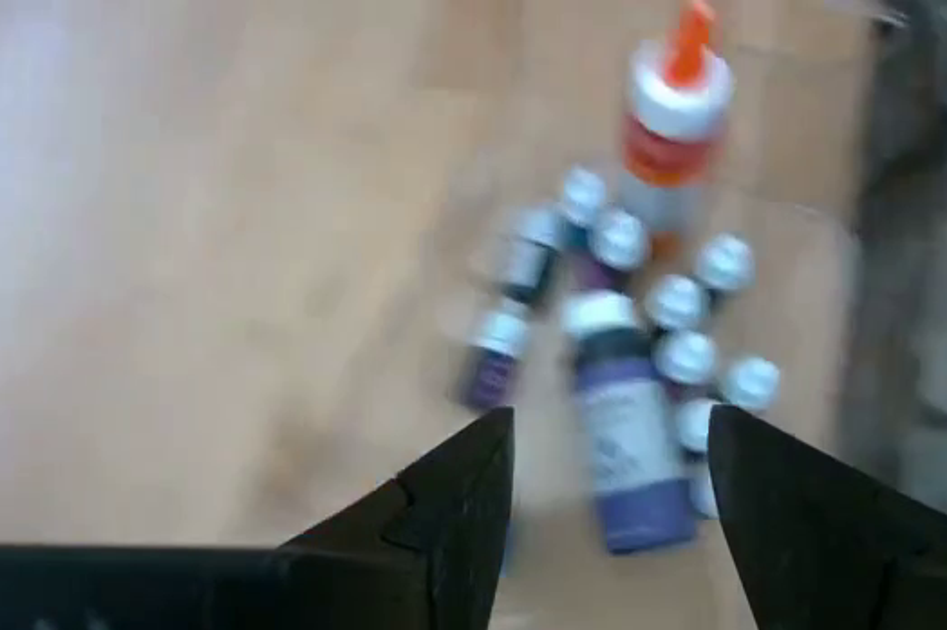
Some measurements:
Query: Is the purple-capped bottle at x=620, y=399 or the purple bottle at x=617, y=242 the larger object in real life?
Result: the purple-capped bottle
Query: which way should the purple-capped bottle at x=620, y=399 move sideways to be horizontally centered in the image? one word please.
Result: left
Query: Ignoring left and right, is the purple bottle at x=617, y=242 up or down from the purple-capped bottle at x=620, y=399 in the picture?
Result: up
